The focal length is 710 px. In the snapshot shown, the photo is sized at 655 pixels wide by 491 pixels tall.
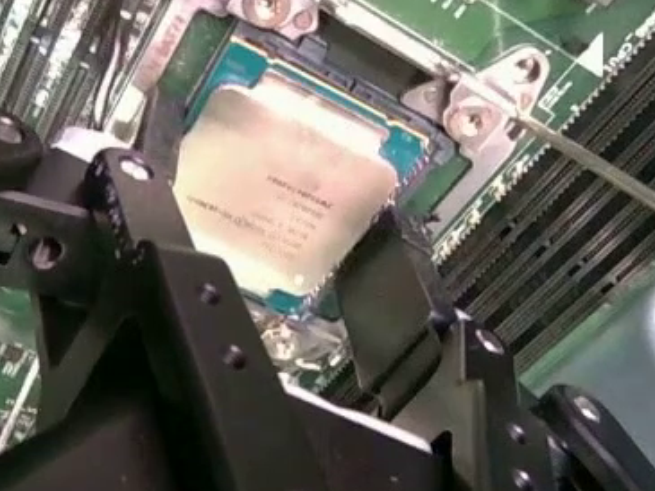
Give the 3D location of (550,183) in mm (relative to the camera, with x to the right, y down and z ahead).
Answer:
(46, -13, 155)

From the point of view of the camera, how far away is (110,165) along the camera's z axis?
10.4 centimetres

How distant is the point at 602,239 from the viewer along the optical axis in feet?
0.55

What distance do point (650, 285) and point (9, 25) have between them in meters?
0.15

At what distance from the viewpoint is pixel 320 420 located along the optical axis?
0.09 meters

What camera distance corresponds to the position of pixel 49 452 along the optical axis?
0.206ft

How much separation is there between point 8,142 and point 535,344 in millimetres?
138

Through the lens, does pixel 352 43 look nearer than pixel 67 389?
No

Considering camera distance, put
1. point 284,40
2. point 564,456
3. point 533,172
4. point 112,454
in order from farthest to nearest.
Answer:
1. point 533,172
2. point 284,40
3. point 564,456
4. point 112,454

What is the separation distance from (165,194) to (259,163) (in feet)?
0.12

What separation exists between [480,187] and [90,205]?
3.43 inches

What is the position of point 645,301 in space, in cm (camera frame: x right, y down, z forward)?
(7.4, 1.3, 18.0)

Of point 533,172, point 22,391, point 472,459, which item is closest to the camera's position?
point 472,459

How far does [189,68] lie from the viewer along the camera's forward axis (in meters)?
0.14

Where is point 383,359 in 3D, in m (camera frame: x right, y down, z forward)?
(0.010, 0.021, 0.133)

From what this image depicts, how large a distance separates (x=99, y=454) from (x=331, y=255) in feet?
0.31

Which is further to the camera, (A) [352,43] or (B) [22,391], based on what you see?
(B) [22,391]

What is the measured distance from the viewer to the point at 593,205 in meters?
0.16

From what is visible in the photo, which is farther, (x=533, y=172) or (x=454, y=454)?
(x=533, y=172)

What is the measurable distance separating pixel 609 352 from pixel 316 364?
0.07 m

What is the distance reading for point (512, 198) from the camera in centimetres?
16.1

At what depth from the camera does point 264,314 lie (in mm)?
167

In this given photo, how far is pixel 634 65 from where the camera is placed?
14.6 cm
